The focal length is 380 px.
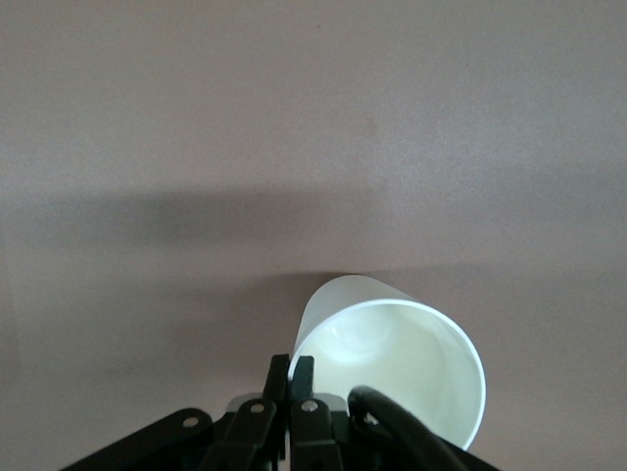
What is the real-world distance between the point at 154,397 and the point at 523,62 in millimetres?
289

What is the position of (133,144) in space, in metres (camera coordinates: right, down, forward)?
(-0.102, -0.052, 0.212)

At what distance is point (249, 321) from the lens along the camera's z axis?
0.225 metres

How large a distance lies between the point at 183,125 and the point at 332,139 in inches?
3.28

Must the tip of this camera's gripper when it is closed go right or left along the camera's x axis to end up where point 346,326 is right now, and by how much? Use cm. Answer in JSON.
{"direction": "right", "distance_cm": 2.9}

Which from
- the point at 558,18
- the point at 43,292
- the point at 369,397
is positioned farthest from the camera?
the point at 43,292

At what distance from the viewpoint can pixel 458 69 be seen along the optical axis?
0.673ft

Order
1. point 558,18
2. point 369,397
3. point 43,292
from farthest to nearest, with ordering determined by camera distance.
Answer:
point 43,292 > point 558,18 > point 369,397

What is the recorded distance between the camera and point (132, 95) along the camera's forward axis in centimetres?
20.8

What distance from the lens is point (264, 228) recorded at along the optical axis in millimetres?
217

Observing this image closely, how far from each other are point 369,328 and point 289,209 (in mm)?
83

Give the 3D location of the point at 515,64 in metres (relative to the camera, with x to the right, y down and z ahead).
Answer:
(0.109, -0.094, 0.204)

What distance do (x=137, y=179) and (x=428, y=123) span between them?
166 mm

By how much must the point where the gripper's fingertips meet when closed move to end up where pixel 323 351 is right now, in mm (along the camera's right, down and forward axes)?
(16, 7, 56)

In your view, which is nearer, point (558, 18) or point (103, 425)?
point (558, 18)

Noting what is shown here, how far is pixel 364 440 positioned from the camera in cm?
10.5

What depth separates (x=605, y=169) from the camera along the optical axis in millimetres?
211

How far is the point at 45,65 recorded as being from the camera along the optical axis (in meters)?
0.206

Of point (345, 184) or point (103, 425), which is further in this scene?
point (103, 425)

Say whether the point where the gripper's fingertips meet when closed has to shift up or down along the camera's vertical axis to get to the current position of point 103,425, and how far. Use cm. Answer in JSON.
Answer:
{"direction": "down", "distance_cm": 5.8}

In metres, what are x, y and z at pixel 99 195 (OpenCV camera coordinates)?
(-0.124, -0.024, 0.216)

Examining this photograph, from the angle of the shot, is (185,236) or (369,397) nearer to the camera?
(369,397)

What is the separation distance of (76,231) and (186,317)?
0.265ft

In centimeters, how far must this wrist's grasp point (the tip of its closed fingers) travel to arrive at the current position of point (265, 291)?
6.7

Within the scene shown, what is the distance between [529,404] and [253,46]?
0.265 m

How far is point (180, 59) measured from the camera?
0.205m

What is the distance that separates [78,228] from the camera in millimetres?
218
